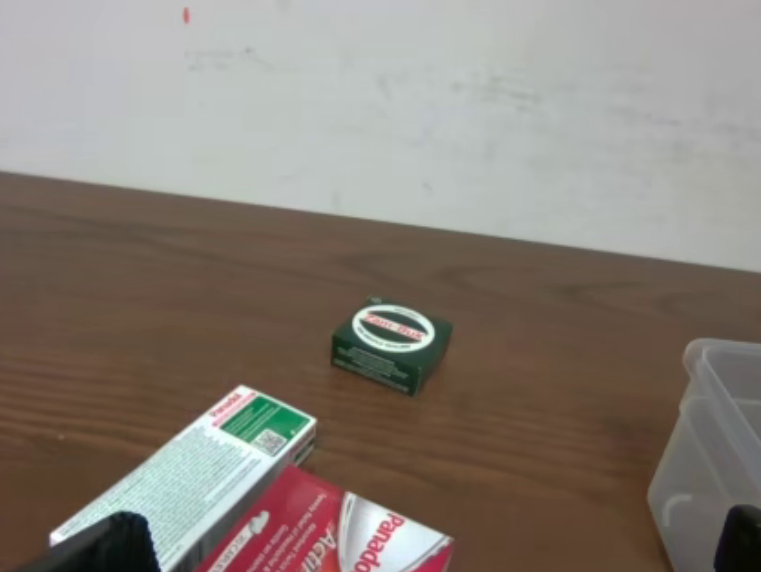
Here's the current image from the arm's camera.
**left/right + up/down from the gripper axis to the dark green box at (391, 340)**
left by 0.8 in and down by 4.1 in

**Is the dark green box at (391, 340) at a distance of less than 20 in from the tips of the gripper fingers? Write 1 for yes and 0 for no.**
1

